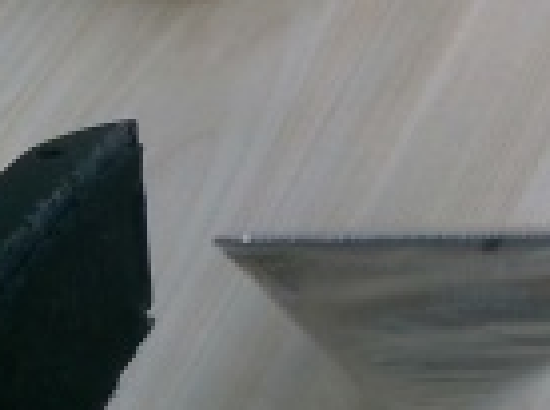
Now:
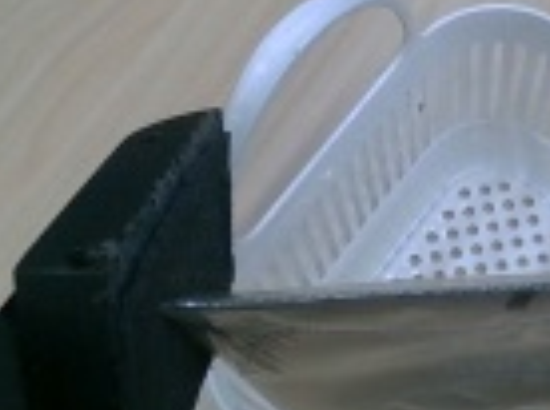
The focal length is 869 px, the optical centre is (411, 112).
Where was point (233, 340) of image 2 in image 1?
on the gripper
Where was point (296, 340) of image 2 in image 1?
on the gripper
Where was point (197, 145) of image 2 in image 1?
on the gripper
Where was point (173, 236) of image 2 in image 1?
on the gripper
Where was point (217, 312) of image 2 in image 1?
on the gripper
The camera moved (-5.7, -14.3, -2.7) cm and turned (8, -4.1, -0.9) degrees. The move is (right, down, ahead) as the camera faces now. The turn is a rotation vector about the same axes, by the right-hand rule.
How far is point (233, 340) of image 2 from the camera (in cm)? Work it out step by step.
Same point in image 1: it moves with the camera, so can't triangulate
Depth ≈ 7.8 cm
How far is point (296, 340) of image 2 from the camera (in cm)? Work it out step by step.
Same point in image 1: it moves with the camera, so can't triangulate
Depth ≈ 7.7 cm
